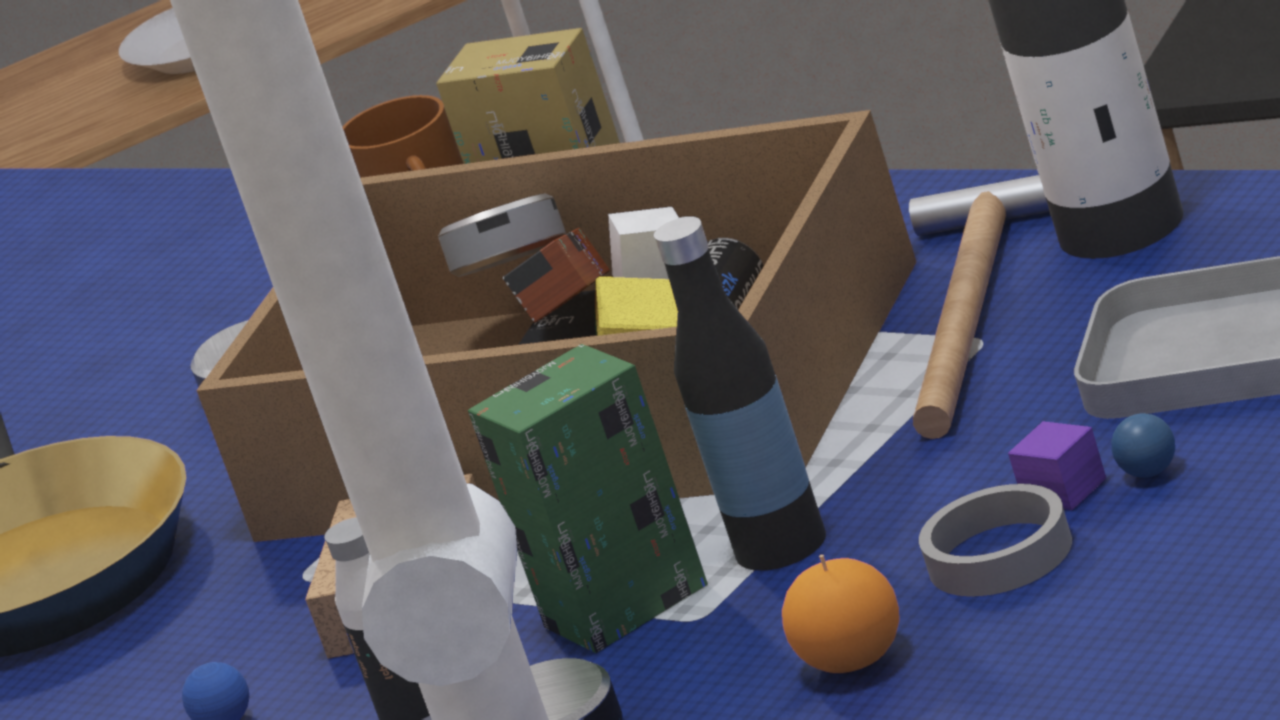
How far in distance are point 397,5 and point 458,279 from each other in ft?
3.311

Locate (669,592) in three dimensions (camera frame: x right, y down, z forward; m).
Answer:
(0.019, 0.146, 3.246)

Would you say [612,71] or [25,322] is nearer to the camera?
[25,322]

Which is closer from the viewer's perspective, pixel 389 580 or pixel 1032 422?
pixel 389 580

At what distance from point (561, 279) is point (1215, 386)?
44.4cm

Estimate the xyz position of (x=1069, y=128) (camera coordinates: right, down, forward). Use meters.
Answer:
(0.288, -0.155, 3.464)

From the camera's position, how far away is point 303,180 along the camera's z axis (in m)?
2.824

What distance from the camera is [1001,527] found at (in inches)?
126.61

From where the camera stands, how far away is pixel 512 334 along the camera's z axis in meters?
3.671

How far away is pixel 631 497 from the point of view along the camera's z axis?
321.4cm

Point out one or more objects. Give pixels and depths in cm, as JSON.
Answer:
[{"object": "hammer", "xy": [965, 282], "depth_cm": 347.8}, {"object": "can", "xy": [501, 234], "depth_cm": 356.0}]

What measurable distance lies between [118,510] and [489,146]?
0.375 m

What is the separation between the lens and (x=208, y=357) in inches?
146.13

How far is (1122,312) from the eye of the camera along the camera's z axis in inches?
134.28

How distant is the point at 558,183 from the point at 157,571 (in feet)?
1.322

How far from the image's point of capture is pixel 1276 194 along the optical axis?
3515 millimetres

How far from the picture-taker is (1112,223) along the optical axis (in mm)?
3492
